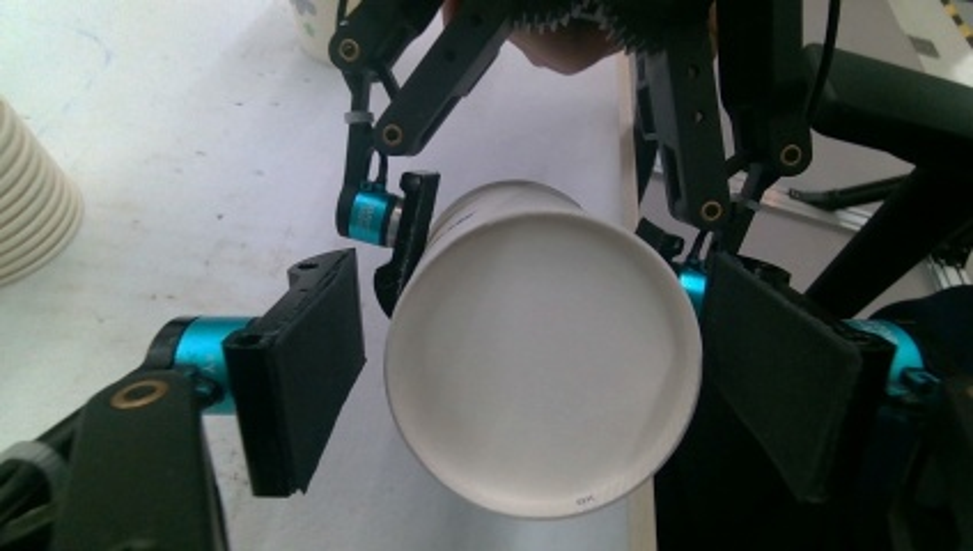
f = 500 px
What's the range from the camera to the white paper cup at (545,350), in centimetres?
Its depth is about 8.1 centimetres.
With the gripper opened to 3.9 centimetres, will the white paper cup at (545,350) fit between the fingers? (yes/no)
no
